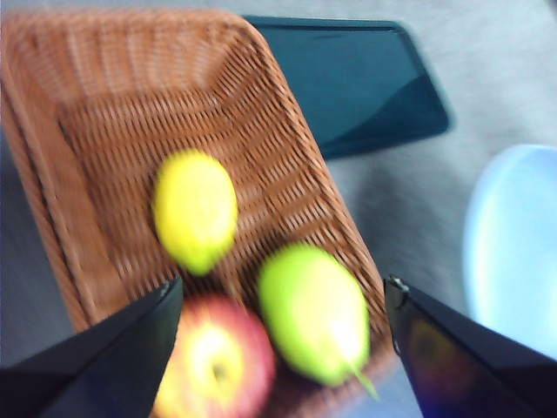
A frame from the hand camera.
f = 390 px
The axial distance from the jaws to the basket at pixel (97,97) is 20.7 cm.
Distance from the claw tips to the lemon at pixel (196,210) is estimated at 14.6 cm.
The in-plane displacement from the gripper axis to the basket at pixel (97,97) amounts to 14.4 cm left and 4.5 cm up.
